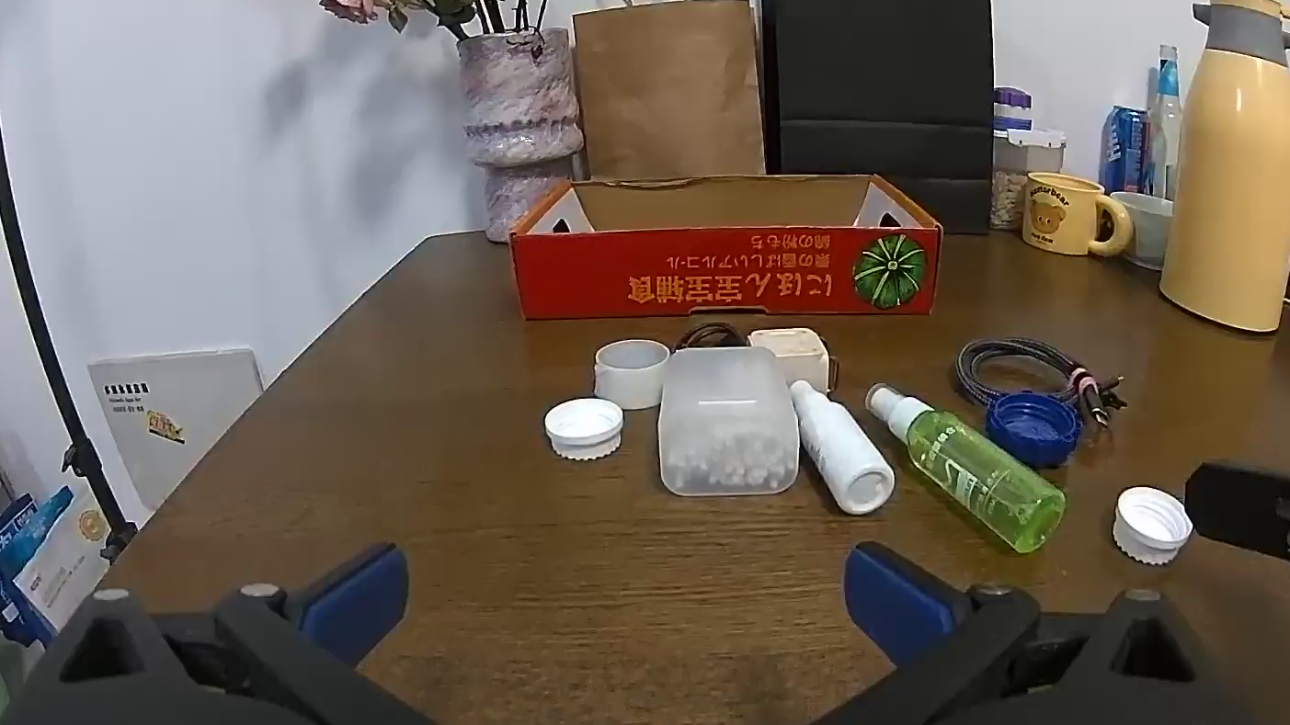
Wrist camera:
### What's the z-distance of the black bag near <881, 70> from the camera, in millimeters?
Close to 665 mm.

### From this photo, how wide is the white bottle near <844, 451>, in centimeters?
I'd estimate 2.9 cm.

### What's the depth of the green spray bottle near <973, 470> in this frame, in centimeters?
Close to 28.2 cm.

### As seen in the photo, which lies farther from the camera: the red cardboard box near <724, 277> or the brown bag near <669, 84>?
The brown bag sits farther back.

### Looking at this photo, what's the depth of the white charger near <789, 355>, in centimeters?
Somewhere near 38.6 cm.

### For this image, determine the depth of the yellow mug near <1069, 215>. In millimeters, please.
Roughly 631 mm.

